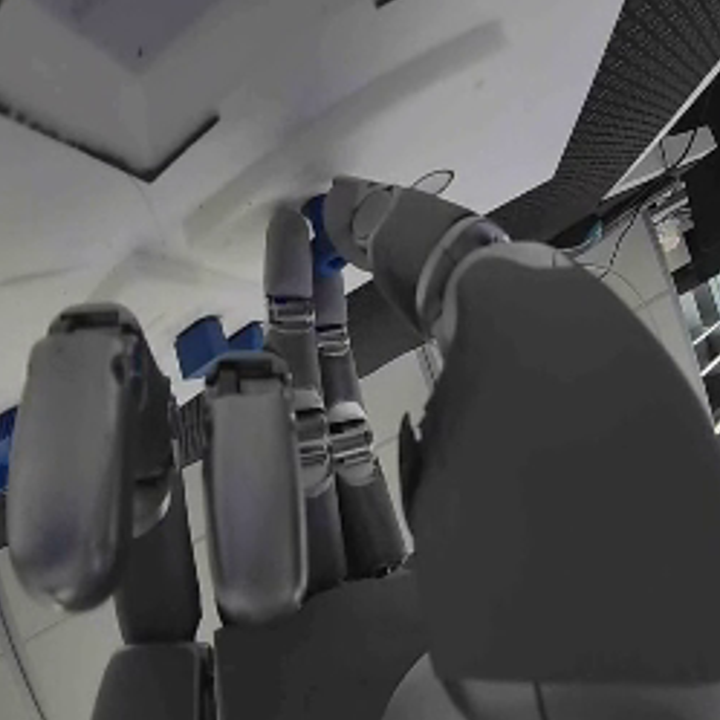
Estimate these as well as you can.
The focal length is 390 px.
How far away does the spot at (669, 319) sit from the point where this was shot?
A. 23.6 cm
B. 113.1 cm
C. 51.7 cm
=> B.
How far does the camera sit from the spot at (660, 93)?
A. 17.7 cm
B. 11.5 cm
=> A.
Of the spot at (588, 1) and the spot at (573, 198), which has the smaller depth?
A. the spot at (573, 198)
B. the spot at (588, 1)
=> B.
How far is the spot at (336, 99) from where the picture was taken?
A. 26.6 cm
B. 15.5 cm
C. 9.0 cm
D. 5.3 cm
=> C.
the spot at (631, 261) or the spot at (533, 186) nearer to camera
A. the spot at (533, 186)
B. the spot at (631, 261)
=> A.
